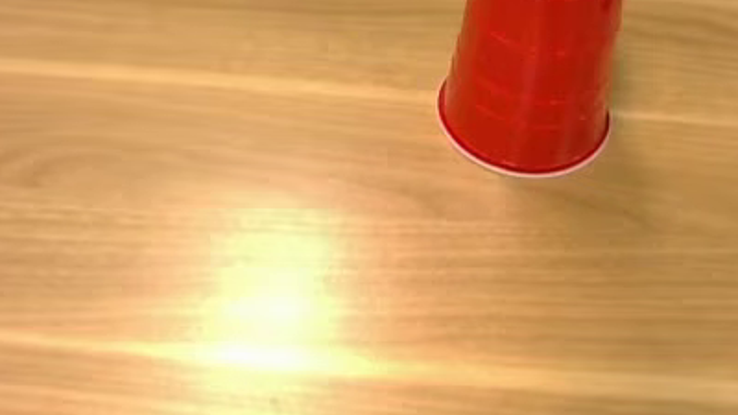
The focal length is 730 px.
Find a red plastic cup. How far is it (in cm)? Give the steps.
Position in the image: (523, 98)
Edges: (464, 22), (613, 39)
Span in the image = √((613 − 464)² + (39 − 22)²) = 150 px
Actual span ≈ 6.9 cm
Depth = focal length × actual span ÷ span in the image = 730 × 6.9 ÷ 150 = 33.6 cm
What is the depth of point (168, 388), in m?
0.297
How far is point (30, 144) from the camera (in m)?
0.365
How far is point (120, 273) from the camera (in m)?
0.326
